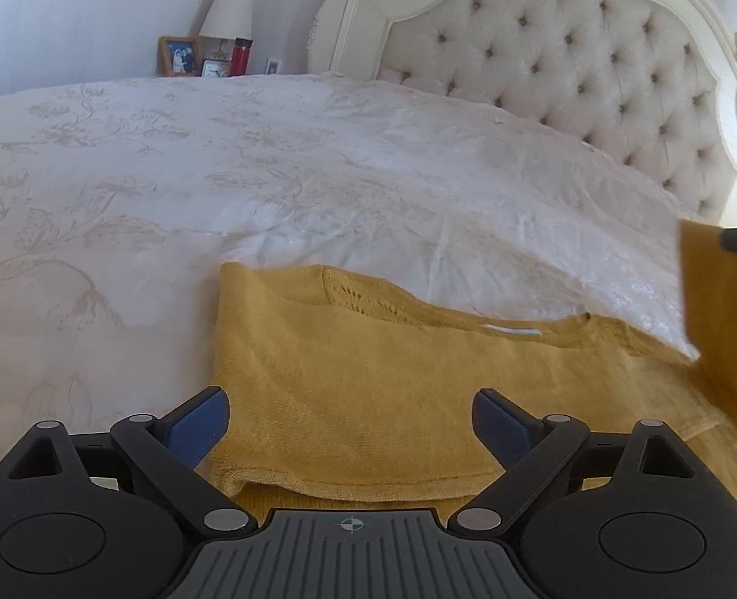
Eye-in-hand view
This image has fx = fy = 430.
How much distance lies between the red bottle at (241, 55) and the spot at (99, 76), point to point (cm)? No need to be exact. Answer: Approximately 49 cm
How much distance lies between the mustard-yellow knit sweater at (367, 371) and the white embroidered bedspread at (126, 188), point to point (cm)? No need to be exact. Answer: Approximately 25 cm
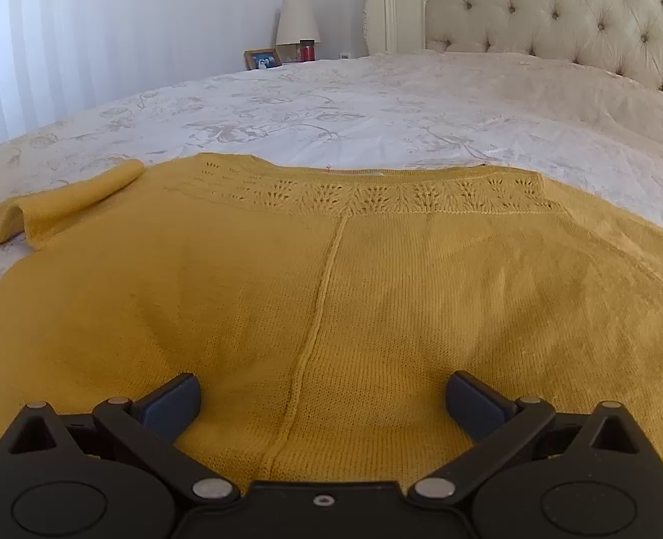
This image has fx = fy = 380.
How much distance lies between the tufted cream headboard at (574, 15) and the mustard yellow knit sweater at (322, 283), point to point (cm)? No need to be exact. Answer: Approximately 126 cm
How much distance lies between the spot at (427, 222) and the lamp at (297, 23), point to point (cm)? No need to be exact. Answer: Approximately 159 cm
